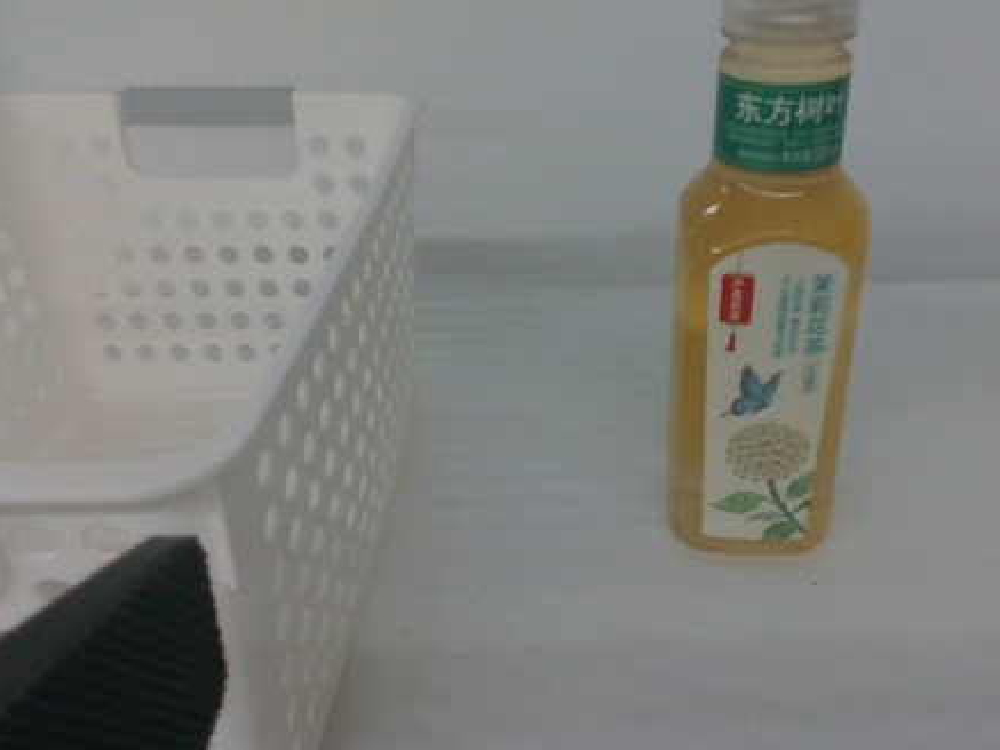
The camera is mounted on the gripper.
Input: Pretend the robot grabs the yellow bottle and brings it to the dustbin. Does the gripper carry it left or right in the frame?
Output: left
Input: To reach the yellow bottle, which is stationary, would the dustbin move closer to the camera or farther from the camera?
Output: closer
Input: In the image, is the dustbin down or up with respect to the yellow bottle?
Output: down
